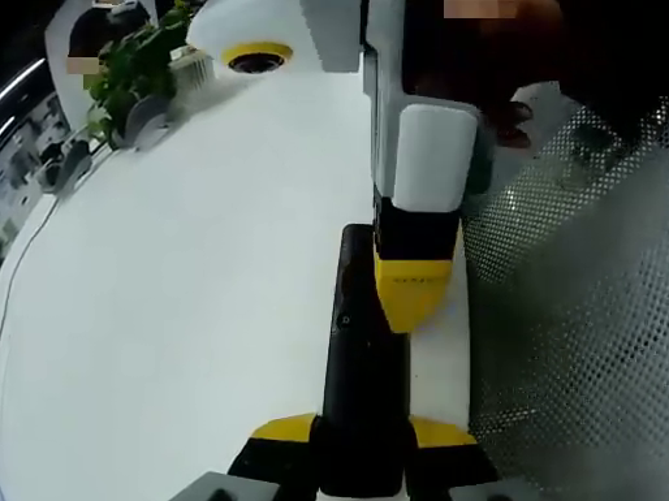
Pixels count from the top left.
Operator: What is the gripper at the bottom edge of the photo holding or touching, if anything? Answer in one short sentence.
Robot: It appears to be holding or touching a long black object between its fingers.
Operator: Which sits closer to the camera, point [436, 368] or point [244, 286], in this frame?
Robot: point [436, 368]
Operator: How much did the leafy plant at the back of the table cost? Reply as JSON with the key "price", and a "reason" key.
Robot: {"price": null, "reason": "The photo can't show what the plant cost."}
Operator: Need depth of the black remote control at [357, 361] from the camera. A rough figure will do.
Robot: roughly 12 cm
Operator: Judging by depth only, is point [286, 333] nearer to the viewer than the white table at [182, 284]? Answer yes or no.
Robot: yes
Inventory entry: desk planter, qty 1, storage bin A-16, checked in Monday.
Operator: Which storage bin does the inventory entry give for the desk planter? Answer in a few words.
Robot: Bin A-16
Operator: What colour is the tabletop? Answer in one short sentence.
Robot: The tabletop is white.
